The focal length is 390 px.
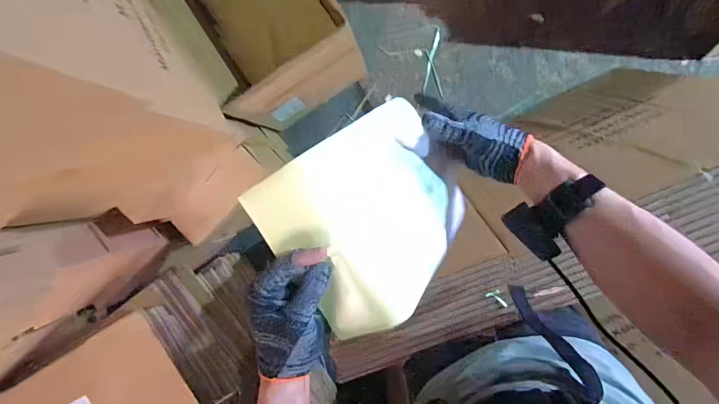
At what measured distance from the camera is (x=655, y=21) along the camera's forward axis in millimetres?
1278

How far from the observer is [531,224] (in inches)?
17.93

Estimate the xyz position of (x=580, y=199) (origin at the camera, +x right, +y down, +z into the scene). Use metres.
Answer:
(0.239, -0.002, 0.421)

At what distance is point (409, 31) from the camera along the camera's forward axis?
1.44 meters

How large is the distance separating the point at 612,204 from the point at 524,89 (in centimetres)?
115.8

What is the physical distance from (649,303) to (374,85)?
1.25 metres

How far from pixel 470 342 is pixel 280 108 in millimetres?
873

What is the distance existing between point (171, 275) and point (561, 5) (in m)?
1.65

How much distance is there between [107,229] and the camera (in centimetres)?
100.6

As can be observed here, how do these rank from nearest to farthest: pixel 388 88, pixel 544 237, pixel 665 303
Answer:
pixel 665 303, pixel 544 237, pixel 388 88

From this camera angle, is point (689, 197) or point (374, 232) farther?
point (689, 197)

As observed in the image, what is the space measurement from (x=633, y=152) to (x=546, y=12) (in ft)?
2.55

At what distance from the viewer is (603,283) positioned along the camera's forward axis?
16.65 inches

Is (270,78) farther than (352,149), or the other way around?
(270,78)

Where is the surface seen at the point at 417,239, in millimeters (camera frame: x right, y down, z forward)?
(72, 47, 485)

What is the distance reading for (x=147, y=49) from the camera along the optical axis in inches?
28.42

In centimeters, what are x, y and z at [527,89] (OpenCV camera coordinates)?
(61.6, -41.2, 142.1)

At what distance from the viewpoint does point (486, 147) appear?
17.81 inches

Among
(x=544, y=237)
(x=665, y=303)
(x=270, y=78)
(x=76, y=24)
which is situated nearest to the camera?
(x=665, y=303)

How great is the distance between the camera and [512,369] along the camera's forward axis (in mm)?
539

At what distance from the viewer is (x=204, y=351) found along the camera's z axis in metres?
1.14

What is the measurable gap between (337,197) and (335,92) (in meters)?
1.09

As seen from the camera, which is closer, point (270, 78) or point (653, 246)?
point (653, 246)
